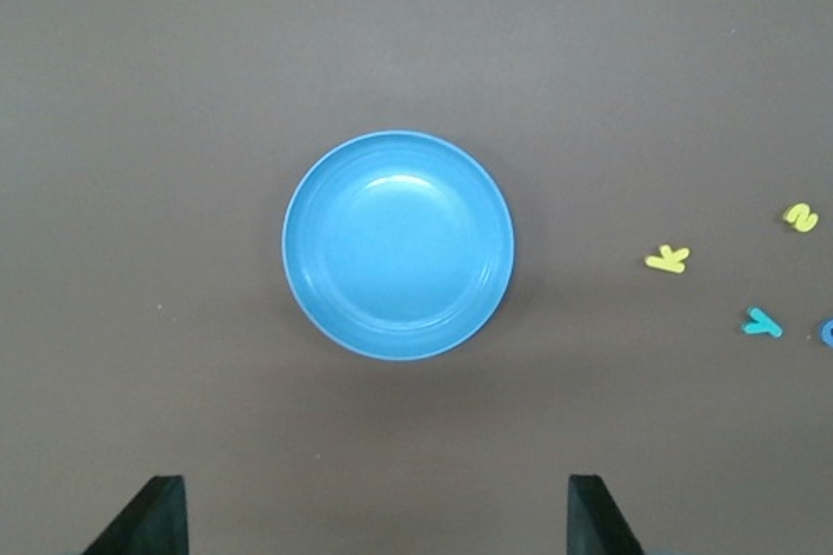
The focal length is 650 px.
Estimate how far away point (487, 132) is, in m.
0.558
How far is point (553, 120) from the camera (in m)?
0.554
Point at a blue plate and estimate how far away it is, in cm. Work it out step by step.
Pixel: (399, 237)
Edges: (284, 245), (513, 245)
Size in pixels = 513 − 284 = 229 px
Real size ≈ 19.6 cm
Depth = focal length × real size ÷ size in pixels = 650 × 19.6 ÷ 229 = 55.6 cm
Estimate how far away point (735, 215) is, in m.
0.557
